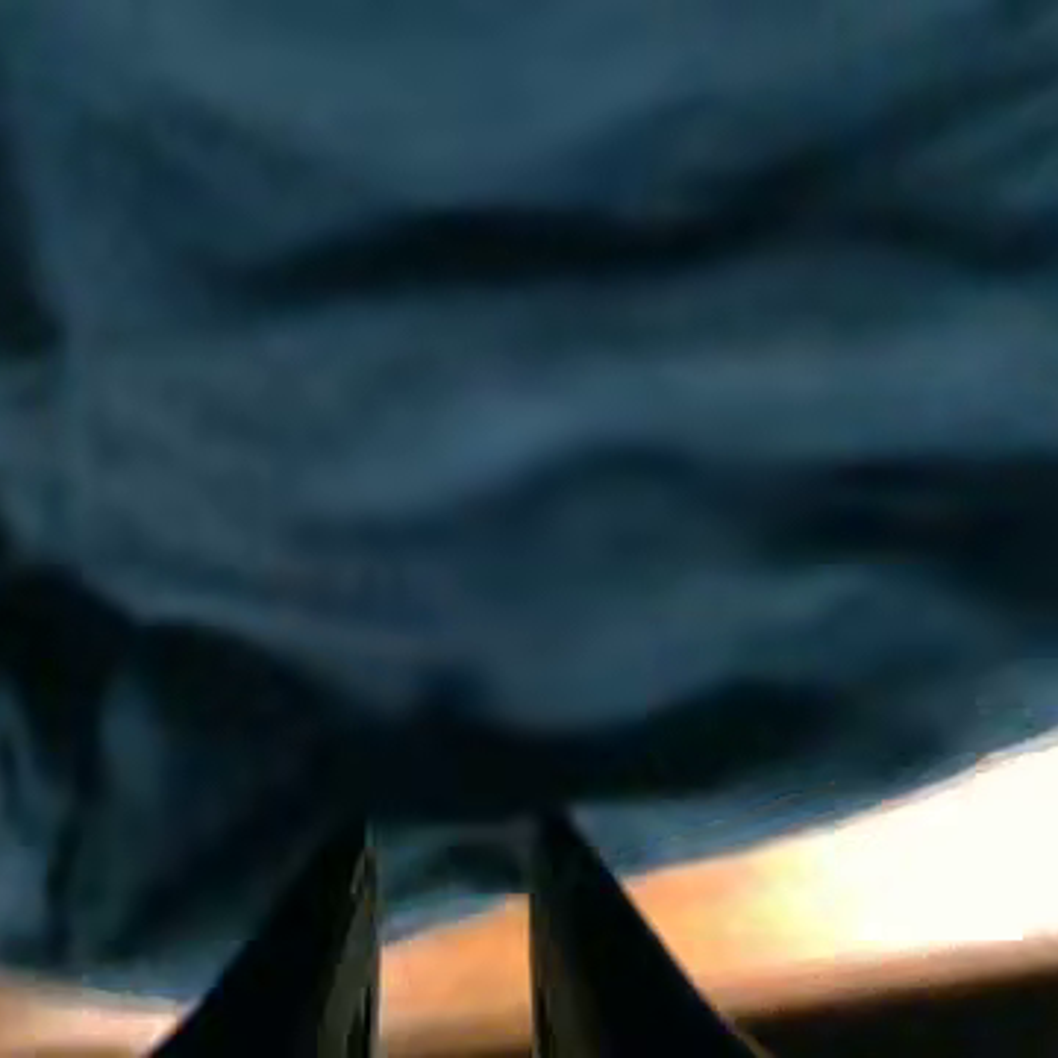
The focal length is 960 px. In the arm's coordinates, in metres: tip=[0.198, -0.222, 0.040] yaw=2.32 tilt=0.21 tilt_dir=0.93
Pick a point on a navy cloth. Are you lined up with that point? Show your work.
Navy cloth: at (489, 412)
Spot straight below the gripper: (444, 551)
Error right in the image ~ 0.006 m
Error up in the image ~ 0.023 m
Image right, in the arm's axes = (cos(yaw), sin(yaw)) = (cos(2.32), sin(2.32)) = (-0.681, 0.732)
Image up, in the arm's axes = (-sin(yaw), cos(yaw)) = (-0.732, -0.681)
Move = error right * image right + error up * image up = 0.006 * (-0.681, 0.732) + 0.023 * (-0.732, -0.681) = (-0.021, -0.011) m
New position = tip + move = (0.198, -0.222) + (-0.021, -0.011) = (0.177, -0.233) m
Distance to move = sqrt((-0.021)**2 + (-0.011)**2) = 0.024 m
Lined up (within 0.02 m)? 0.024 >= 0.02, so no
